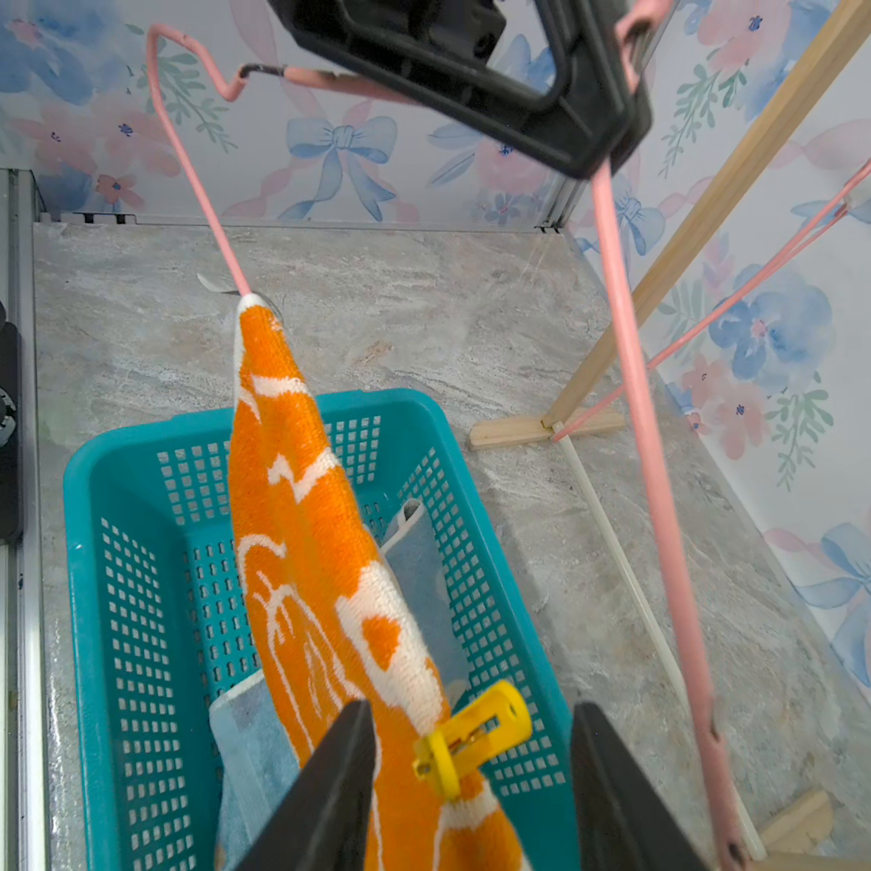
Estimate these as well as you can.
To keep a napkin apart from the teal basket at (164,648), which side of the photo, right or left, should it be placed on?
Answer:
Right
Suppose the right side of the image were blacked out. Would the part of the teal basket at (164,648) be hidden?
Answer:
No
